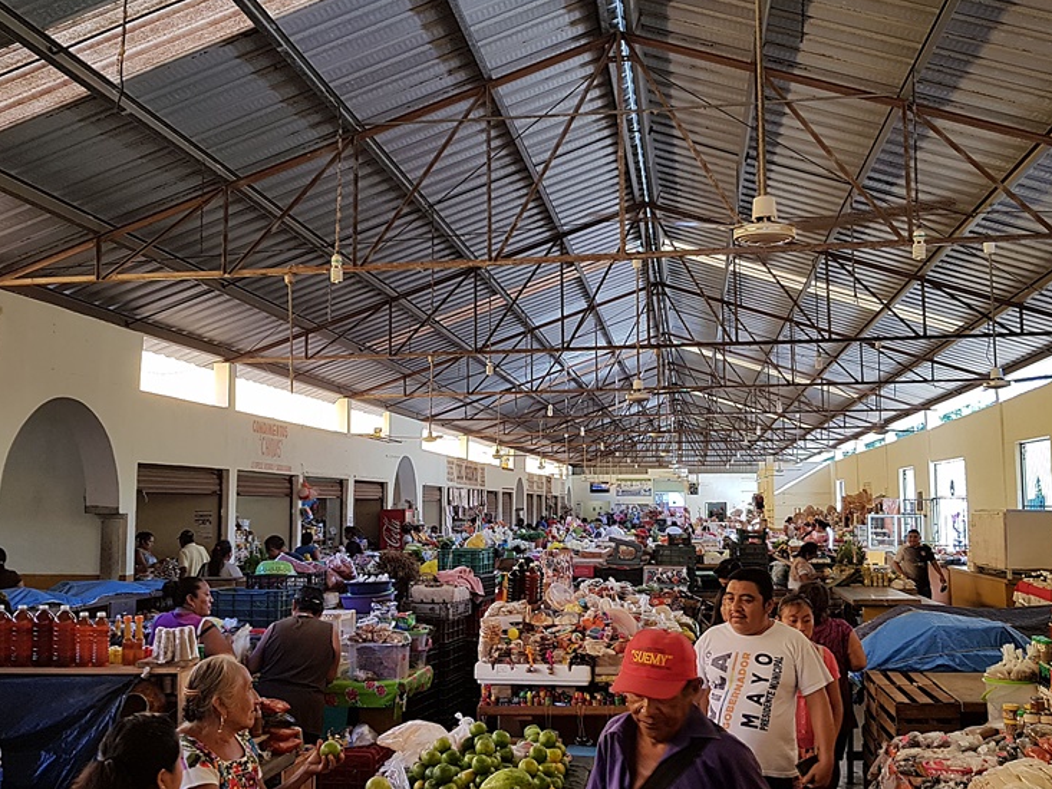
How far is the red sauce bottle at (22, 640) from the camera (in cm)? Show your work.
Edges: (23, 607), (21, 667)
True size ~ 31.6 cm
Size in pixels = sqrt((23 - 21)**2 + (667 - 607)**2) = 60 px
Focal length ~ 910 px
Distance = focal length * true size / size in pixels = 910 * 31.6 / 60 = 479.3 cm
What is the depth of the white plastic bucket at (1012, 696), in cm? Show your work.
Edges: (982, 695), (1037, 695)
True size ~ 31.2 cm
Size in pixels = 1037 - 982 = 55 px
Distance = focal length * true size / size in pixels = 910 * 31.2 / 55 = 516.2 cm
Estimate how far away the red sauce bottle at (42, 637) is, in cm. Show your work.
Edges: (44, 607), (42, 667)
True size ~ 31.8 cm
Size in pixels = sqrt((44 - 42)**2 + (667 - 607)**2) = 60 px
Distance = focal length * true size / size in pixels = 910 * 31.8 / 60 = 482.3 cm
